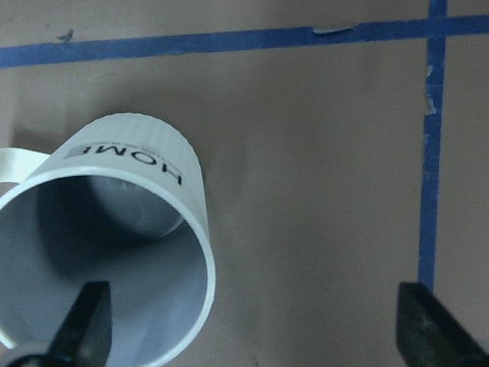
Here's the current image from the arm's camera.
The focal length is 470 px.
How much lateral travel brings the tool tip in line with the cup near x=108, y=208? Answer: Left by 7.1cm.
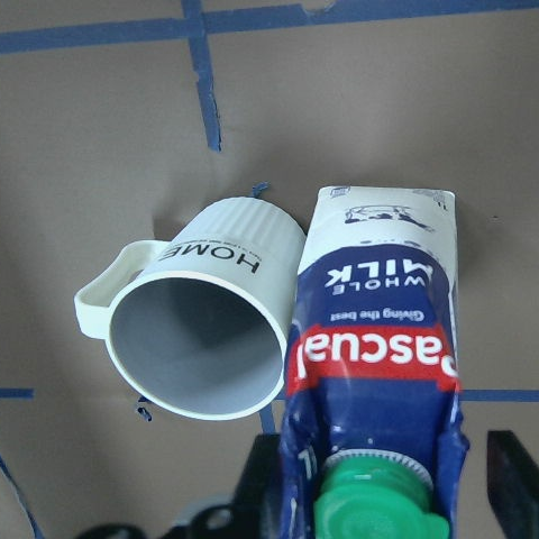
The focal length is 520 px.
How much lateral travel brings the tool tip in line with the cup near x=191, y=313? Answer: Left by 10.1cm.
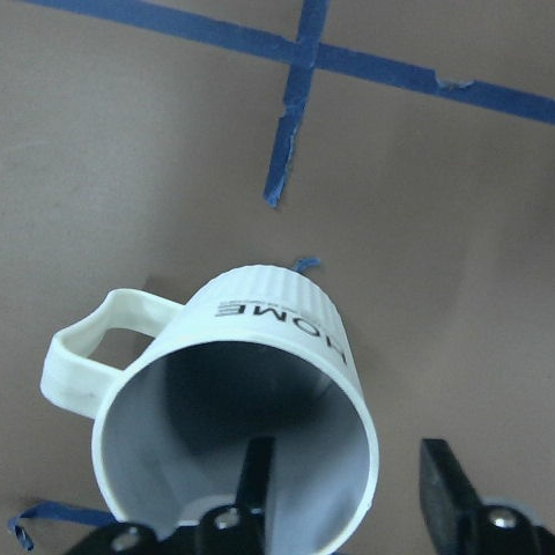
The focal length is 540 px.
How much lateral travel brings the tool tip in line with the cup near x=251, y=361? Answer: Left by 3.8cm.
